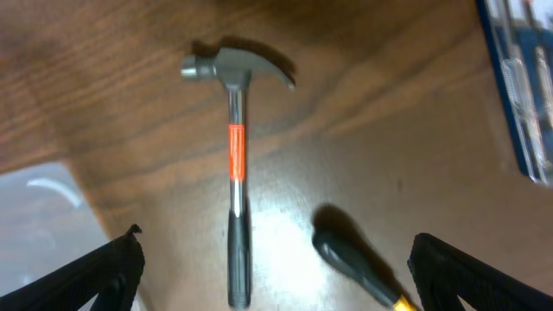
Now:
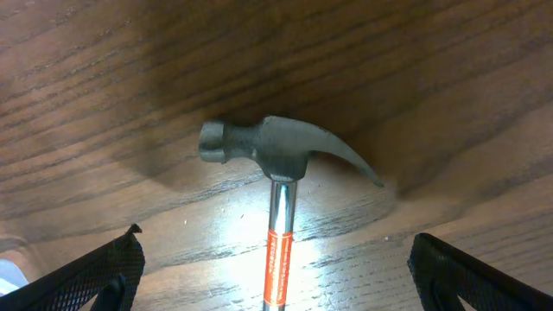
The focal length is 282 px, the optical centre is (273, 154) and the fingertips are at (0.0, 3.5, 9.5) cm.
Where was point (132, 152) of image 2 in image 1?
[141, 83]
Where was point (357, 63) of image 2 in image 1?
[277, 14]
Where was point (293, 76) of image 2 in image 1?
[238, 25]
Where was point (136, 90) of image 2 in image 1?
[141, 40]
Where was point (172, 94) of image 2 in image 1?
[163, 42]
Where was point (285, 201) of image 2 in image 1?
[239, 105]
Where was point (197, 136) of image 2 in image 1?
[180, 66]
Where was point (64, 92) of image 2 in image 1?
[94, 45]
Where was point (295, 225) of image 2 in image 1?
[249, 126]
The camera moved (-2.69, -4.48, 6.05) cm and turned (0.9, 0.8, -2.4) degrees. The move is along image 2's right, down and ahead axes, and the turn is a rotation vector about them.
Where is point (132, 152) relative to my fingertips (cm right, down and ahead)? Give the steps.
Match in image 1: (141, 83)
Lens distortion: small
With the camera's turn undone = (141, 83) rotated by (-0.9, -0.8, 2.4) degrees = (140, 82)
Disparity in y = 82 - 152 = -70 px
Pixels from centre = 82 - 154 = -72 px
Depth = (focal length * move down - pixels from centre * move ahead) / disparity = (282 * (-4.48) - (-72) * 6.05) / (-70) = (-1263.36 - (-435.6)) / (-70) = -827.76 / (-70) = 11.8 cm
Right of the camera = (x - centre x) * depth / focal length = (132 - 273) * 11.8 / 282 = -5.9 cm
Down from the camera = (y - centre y) * depth / focal length = (152 - 154) * 11.8 / 282 = -0.1 cm
From the fingertips = (right, down, depth) - fingertips = (-5.9, -0.1, 11.8) - (0.0, 3.5, 9.5) = (-5.9, -3.6, 2.3) cm
Between the fingers? no
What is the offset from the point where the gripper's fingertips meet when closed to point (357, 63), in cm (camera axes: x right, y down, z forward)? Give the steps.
Match in image 1: (277, 14)
Lens distortion: small
With the camera's turn undone = (277, 14) rotated by (-0.9, -0.8, 2.4) degrees = (279, 20)
Disparity in x = 279 - 357 = -78 px
Pixels from centre = 279 - 273 = 6 px
Depth = (focal length * move right - pixels from centre * move ahead) / disparity = (282 * (-2.69) - 6 * 6.05) / (-78) = (-758.58 - 36.3) / (-78) = -794.88 / (-78) = 10.2 cm
Right of the camera = (x - centre x) * depth / focal length = (357 - 273) * 10.2 / 282 = 3.0 cm
Down from the camera = (y - centre y) * depth / focal length = (63 - 154) * 10.2 / 282 = -3.3 cm
From the fingertips = (right, down, depth) - fingertips = (3.0, -3.3, 10.2) - (0.0, 3.5, 9.5) = (3.0, -6.8, 0.7) cm
Between the fingers? no
